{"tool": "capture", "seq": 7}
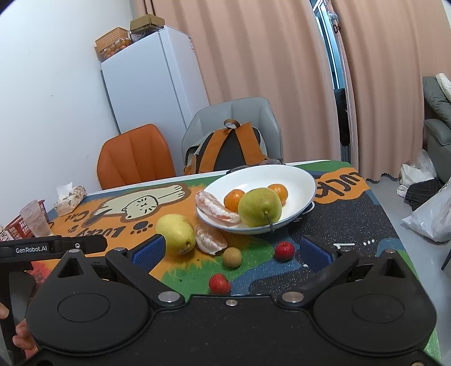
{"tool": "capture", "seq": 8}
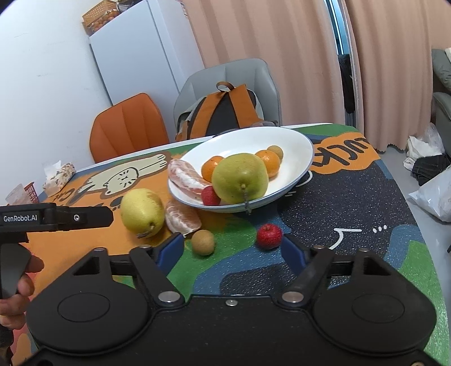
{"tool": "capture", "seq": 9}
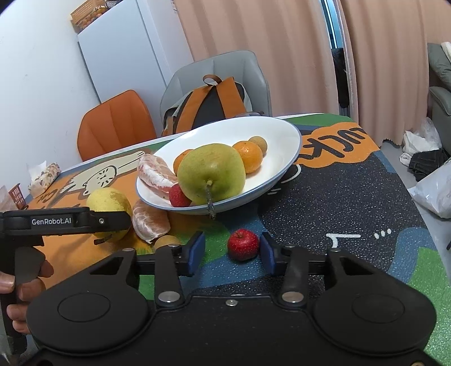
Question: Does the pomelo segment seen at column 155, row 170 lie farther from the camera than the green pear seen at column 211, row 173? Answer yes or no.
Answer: Yes

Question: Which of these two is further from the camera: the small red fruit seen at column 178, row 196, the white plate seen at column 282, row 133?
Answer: The white plate

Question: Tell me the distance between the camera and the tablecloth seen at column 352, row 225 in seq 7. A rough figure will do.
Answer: Around 0.27 m

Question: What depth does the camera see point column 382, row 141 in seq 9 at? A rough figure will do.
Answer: Around 1.44 m

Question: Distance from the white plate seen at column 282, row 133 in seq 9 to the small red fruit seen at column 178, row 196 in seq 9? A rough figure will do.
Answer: Around 0.15 m

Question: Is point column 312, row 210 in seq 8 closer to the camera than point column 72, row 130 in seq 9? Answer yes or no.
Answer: Yes

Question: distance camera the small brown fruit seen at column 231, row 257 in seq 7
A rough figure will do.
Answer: Around 0.26 m

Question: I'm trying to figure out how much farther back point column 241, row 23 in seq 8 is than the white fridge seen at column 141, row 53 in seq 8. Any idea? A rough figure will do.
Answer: Around 0.19 m

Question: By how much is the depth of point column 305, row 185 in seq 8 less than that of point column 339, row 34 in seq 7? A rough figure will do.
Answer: 0.77 m

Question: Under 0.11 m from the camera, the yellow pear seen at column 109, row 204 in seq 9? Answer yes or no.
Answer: No

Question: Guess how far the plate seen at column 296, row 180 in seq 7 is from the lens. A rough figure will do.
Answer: Around 0.38 m

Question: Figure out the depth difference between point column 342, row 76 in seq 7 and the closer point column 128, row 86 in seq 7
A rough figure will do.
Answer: Around 0.20 m

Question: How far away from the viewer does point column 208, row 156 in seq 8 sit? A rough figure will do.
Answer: Around 0.35 m

